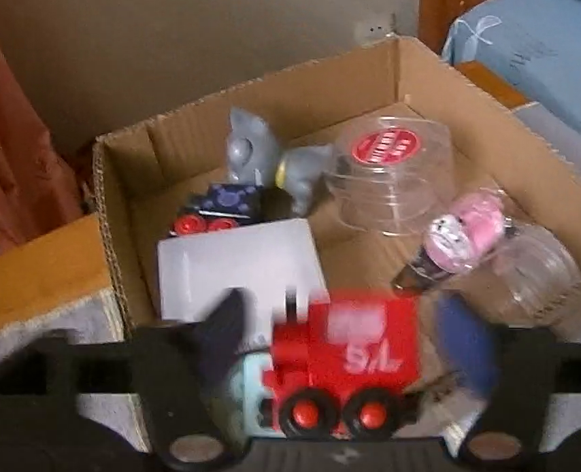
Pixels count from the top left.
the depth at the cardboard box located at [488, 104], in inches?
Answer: 11.9
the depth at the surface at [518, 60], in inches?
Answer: 24.5
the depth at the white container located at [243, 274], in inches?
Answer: 10.0
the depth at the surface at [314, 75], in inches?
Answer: 14.2
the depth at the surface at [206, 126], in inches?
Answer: 13.9
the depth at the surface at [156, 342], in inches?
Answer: 3.8
